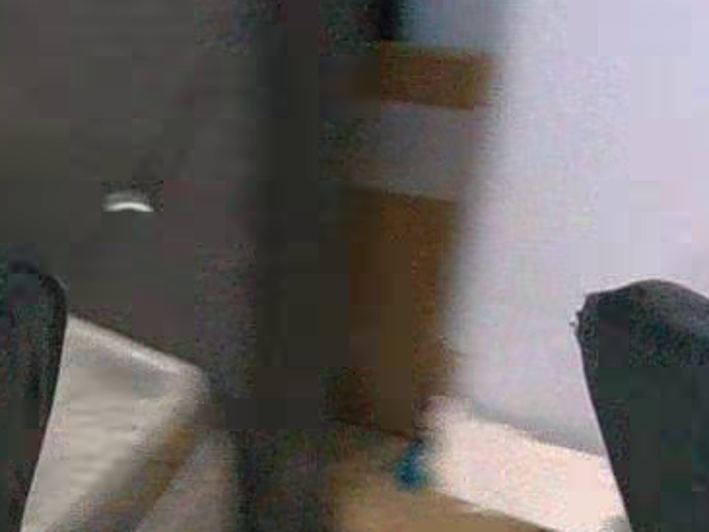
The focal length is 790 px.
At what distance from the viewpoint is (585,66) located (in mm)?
891

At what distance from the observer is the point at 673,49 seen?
2.833ft

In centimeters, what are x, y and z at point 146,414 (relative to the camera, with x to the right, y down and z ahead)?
(-17.8, 12.8, 66.3)

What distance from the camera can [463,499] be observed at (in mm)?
974

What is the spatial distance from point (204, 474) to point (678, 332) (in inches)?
25.35

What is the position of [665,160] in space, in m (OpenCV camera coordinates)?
(0.330, -0.113, 0.901)

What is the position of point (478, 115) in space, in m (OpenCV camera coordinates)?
(0.140, -0.173, 0.942)

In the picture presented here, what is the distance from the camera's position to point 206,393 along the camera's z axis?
0.702m

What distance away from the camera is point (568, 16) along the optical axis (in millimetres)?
879

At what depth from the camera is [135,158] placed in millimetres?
676

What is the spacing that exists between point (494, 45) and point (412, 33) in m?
0.094

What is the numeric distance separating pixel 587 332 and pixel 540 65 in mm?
847

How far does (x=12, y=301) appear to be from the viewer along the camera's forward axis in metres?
0.079

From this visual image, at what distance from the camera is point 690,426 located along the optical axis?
8.3cm

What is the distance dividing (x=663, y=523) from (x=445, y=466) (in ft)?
3.134

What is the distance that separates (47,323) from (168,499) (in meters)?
0.595

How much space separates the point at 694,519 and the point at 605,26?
0.866 metres

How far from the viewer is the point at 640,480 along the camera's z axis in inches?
3.74
